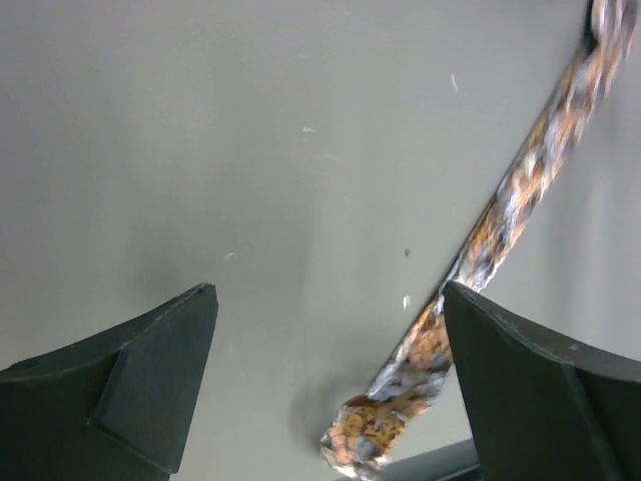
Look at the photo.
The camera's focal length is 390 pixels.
**The spot at pixel 461,64 is how far from the camera? [millimetres] Tell me briefly.**
Roughly 332 mm.

**I need to know if the spot at pixel 544,424 is closer than 100 mm to the camera.**
Yes

**Is the spot at pixel 343,454 nearer to the point the photo was taken from than the spot at pixel 62,151?**
No

**which is nearer, the spot at pixel 565,193 or the spot at pixel 309,106
Tell me briefly.**
I'd say the spot at pixel 309,106.

**What's the camera's distance to the spot at pixel 425,142? [millimetres] Tell me briefly.**
306 mm.

